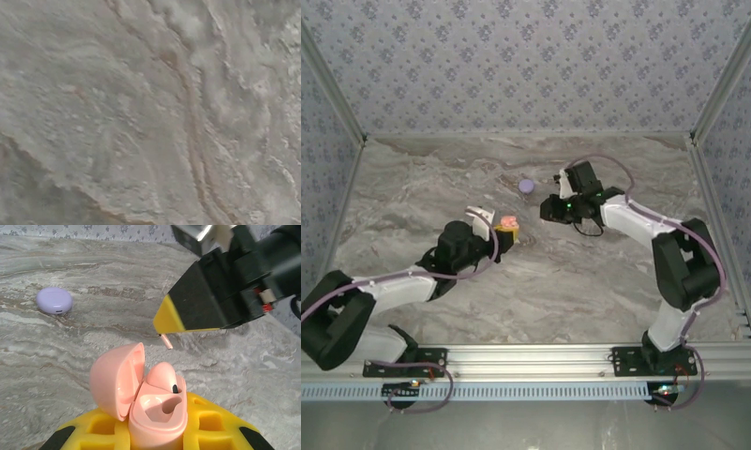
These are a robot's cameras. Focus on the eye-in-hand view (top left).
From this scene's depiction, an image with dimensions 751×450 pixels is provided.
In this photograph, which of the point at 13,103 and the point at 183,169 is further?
the point at 13,103

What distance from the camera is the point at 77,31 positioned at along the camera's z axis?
257 millimetres

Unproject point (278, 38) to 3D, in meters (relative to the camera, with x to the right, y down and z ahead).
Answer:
(0.051, -0.029, 0.179)

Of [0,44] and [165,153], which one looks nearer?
[165,153]

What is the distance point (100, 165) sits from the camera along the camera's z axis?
239 millimetres

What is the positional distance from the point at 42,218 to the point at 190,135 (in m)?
0.115

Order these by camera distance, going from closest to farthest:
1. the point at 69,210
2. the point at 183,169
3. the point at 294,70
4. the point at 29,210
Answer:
the point at 294,70
the point at 183,169
the point at 69,210
the point at 29,210

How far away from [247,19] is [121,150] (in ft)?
0.297

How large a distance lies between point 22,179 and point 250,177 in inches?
6.07

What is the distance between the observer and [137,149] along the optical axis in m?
0.224

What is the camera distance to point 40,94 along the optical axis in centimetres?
27.4

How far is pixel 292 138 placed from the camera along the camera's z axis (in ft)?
0.566

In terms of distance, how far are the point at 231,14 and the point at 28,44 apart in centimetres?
14.0

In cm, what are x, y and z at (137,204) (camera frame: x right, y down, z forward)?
(-0.6, 4.5, 22.2)

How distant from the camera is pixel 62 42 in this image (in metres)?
0.264

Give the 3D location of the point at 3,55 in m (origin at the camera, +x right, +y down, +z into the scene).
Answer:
(-0.091, -0.036, 0.300)

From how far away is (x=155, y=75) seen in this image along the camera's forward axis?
0.720ft

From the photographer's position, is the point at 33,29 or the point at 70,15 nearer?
the point at 70,15

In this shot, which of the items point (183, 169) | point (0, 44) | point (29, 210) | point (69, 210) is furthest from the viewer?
point (0, 44)

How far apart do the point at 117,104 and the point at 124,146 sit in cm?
2.2

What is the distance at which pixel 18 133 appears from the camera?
0.941ft

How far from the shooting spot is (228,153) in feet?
0.626

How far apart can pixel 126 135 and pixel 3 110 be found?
0.346ft
